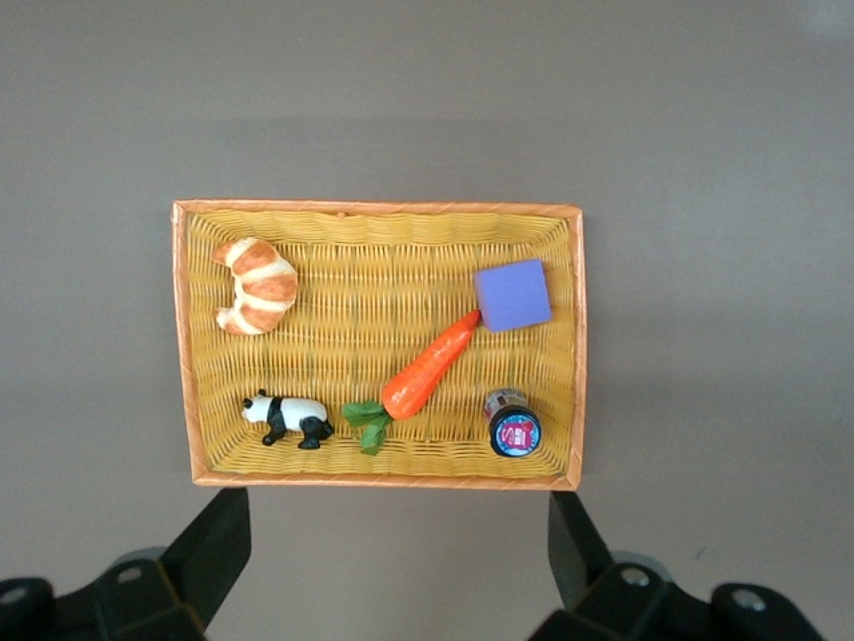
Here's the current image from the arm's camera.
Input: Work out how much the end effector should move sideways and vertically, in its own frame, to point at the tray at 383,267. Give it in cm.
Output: left 4.2; up 9.0
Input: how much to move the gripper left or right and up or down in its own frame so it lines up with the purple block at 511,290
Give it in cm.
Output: right 8.7; up 6.7
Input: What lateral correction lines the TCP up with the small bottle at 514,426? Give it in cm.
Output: right 8.8
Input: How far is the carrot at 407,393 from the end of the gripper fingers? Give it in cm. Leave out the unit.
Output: 36.4
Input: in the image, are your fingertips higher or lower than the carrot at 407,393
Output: lower
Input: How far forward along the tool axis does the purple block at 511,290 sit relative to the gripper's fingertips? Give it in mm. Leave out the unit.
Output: 340
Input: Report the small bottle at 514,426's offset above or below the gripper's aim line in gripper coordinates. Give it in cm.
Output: down 6.0
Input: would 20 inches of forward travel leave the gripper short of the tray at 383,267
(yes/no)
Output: no
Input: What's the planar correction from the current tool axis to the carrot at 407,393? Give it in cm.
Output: left 1.4; down 3.8
